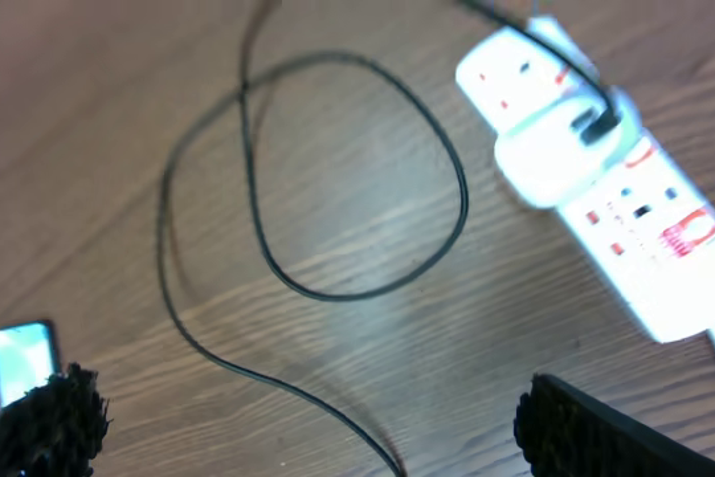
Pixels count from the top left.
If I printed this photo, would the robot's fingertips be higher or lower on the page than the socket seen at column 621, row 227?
The robot's fingertips are lower in the photo.

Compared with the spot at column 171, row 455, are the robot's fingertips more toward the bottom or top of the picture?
The robot's fingertips are nearer the top of the picture than the spot at column 171, row 455.

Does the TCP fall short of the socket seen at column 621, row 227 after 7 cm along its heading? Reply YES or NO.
YES.

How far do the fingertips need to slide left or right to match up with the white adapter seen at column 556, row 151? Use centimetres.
Around 12.4 cm to the right.

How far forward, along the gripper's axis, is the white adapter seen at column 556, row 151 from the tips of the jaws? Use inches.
Approx. 6.0 in.

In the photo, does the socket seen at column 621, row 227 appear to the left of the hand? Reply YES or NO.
NO.

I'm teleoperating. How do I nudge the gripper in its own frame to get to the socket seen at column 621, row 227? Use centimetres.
The gripper should go 17.3 cm to the right, 2.6 cm down and 15.6 cm forward.

